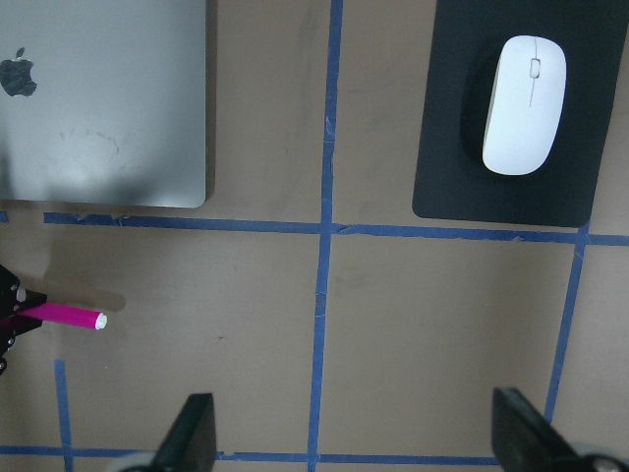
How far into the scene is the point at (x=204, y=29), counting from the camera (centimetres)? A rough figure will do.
It's roughly 37 centimetres from the lens.

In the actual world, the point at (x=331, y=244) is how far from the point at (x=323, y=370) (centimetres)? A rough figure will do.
Somewhere around 13 centimetres.

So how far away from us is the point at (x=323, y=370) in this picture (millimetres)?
Roughly 444 millimetres from the viewpoint.

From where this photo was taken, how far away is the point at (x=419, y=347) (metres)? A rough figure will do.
Around 0.44 metres.

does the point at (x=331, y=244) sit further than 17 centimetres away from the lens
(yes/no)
Yes.

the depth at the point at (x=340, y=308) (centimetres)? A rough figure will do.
That's 43 centimetres.

